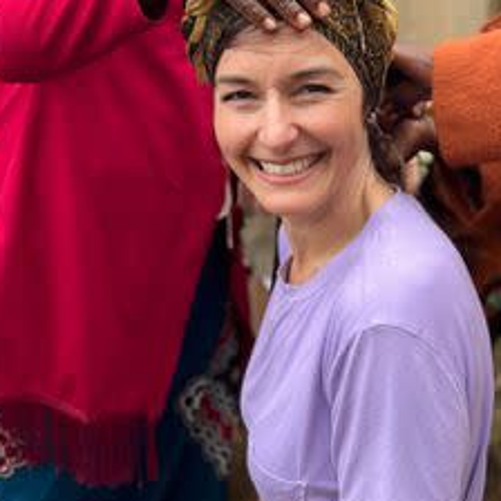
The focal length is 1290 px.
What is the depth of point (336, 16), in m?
1.110
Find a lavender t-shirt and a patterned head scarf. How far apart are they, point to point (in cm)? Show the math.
Lavender t-shirt: pixel (372, 394), depth ≈ 105.0 cm
Patterned head scarf: pixel (341, 27), depth ≈ 111.2 cm
Offset across the image ≈ 30.6 cm
Depth offset = 111.2 − 105.0 = 6.2 cm
Straight-line distance = √(offset across the image² + depth offset²) = √(30.6² + 6.2²) = 31.2 cm
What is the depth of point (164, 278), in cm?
136.3
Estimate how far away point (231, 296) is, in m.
1.531
